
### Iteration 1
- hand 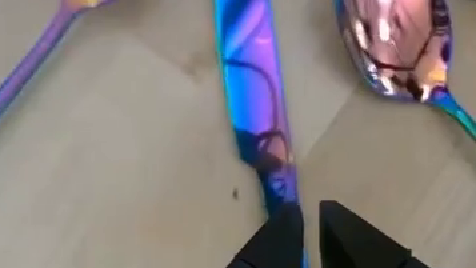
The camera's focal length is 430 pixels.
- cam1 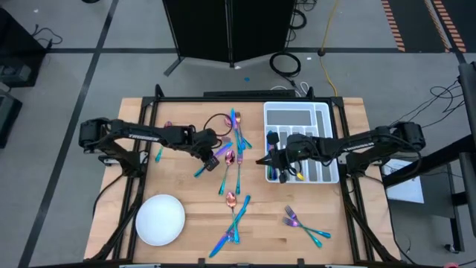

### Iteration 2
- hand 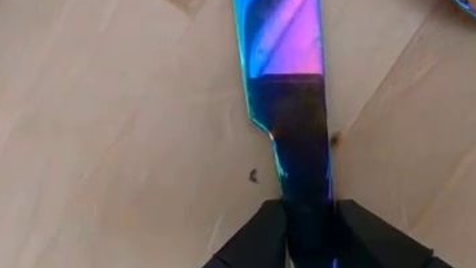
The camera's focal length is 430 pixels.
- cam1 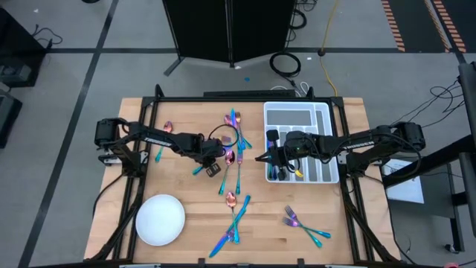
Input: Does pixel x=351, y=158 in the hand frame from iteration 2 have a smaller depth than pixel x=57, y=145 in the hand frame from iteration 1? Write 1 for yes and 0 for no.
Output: 1
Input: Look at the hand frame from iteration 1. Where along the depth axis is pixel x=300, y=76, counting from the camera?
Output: about 6.6 in
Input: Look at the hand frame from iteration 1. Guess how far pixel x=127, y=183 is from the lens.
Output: about 6.3 in
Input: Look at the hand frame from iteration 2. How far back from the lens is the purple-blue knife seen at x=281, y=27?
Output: about 4.0 in
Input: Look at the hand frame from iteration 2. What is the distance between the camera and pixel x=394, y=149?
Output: about 4.3 in
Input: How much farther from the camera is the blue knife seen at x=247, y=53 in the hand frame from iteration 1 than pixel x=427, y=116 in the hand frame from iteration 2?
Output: 2.1 in
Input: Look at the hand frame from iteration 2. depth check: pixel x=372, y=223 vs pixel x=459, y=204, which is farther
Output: pixel x=459, y=204
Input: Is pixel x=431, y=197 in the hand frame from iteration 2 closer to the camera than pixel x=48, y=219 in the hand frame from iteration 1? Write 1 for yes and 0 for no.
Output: 1
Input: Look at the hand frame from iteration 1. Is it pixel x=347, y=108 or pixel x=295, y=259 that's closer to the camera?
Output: pixel x=295, y=259
